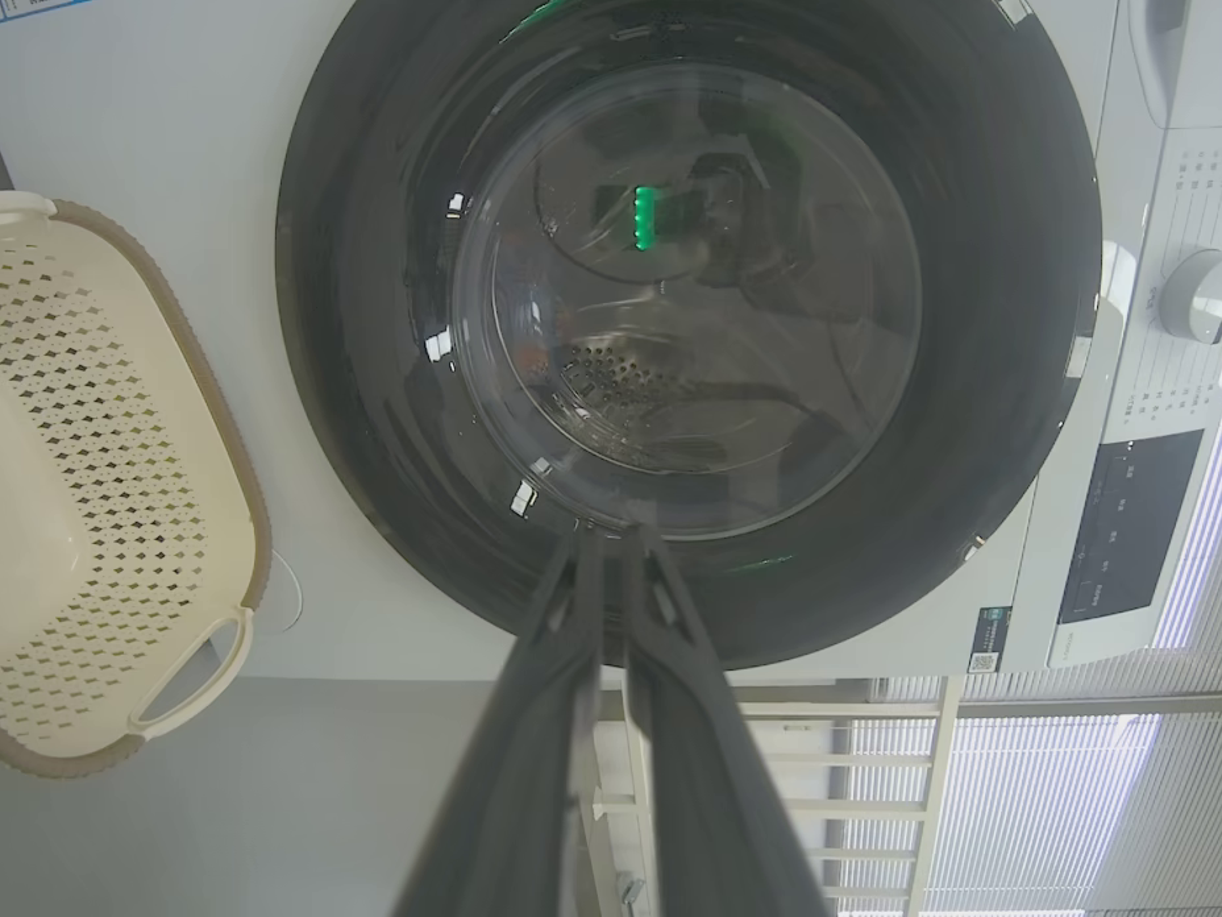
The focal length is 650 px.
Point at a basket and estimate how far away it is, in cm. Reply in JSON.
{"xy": [29, 556], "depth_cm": 43.9}
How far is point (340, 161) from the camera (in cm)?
35.9
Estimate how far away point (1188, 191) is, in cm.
39.7
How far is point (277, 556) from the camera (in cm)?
50.8
